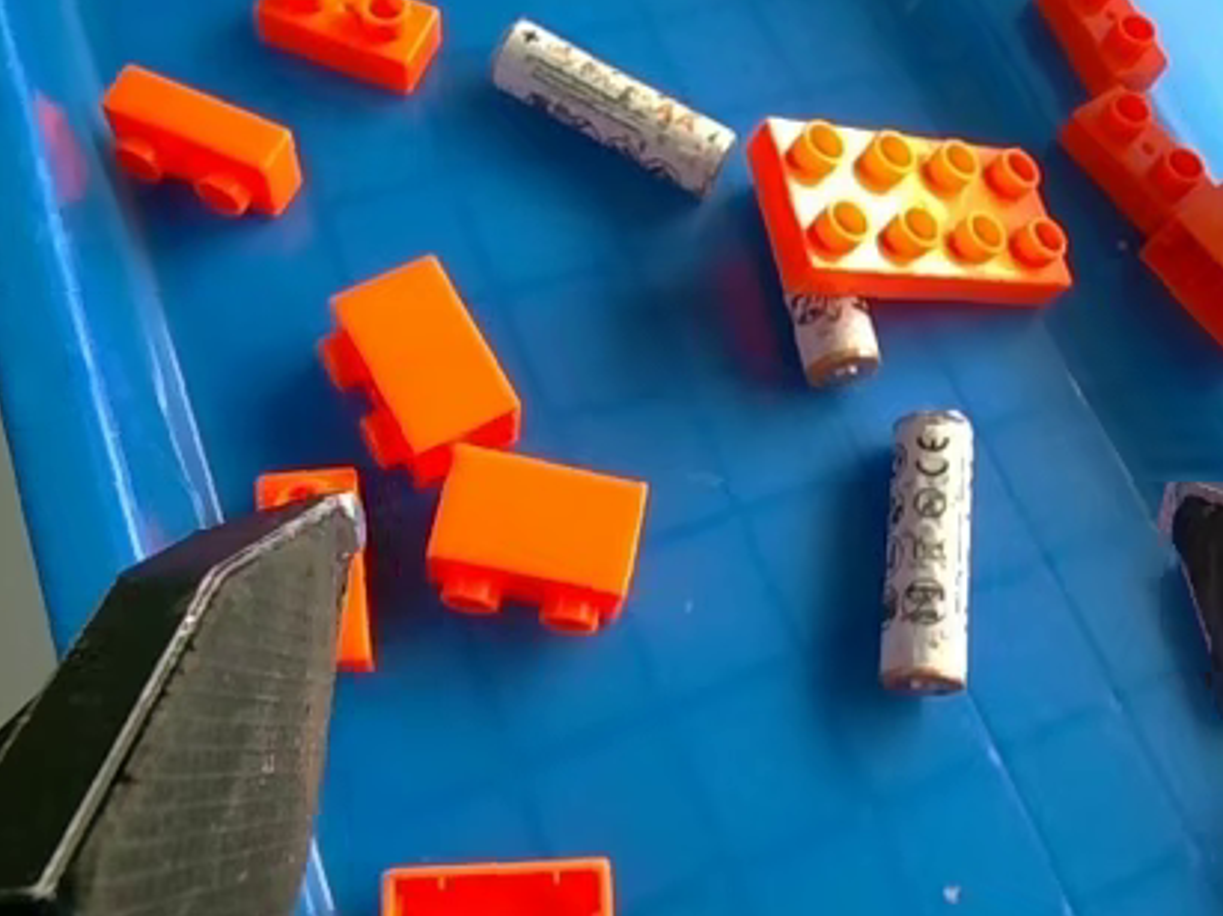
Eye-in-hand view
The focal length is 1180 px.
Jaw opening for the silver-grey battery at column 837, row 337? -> 1.3cm.
